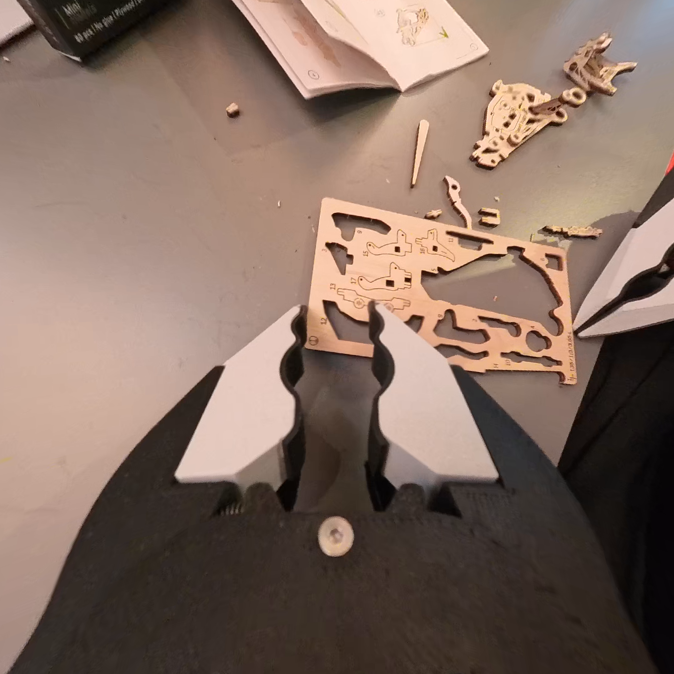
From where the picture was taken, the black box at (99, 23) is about 160mm away.
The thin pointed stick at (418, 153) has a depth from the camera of 190mm.
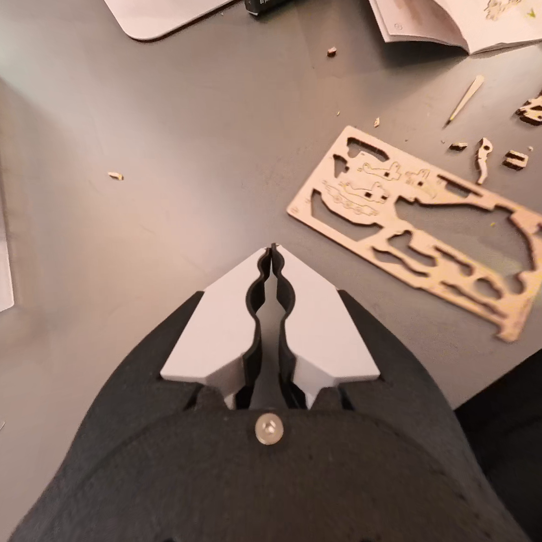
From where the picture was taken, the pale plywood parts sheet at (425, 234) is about 163mm away.
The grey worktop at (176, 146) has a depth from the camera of 195mm.
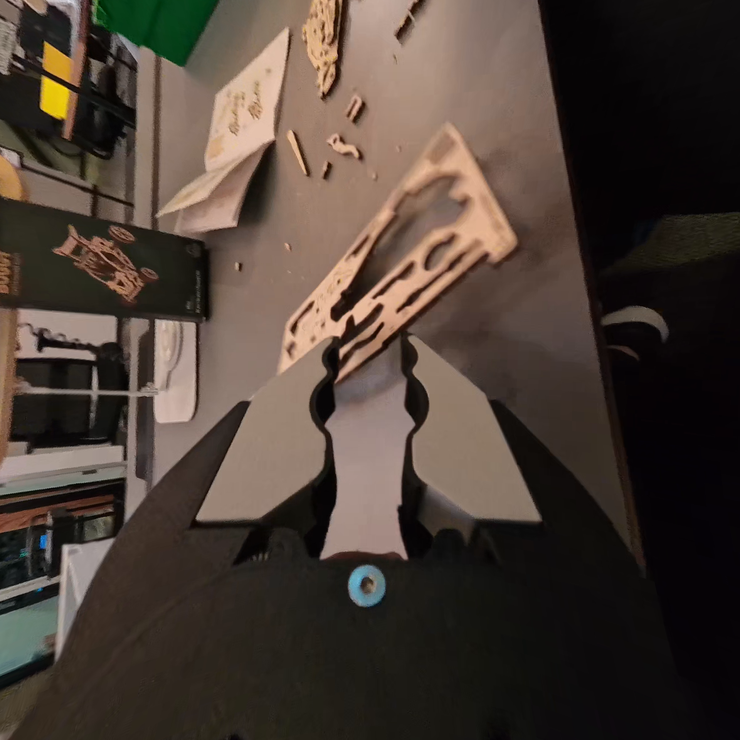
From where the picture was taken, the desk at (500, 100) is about 143mm away.
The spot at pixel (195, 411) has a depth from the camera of 377mm.
